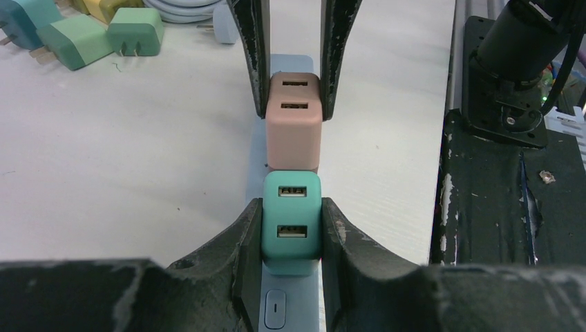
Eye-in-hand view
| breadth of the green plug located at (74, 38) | 4.8 cm |
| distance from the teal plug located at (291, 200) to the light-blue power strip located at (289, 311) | 5.6 cm |
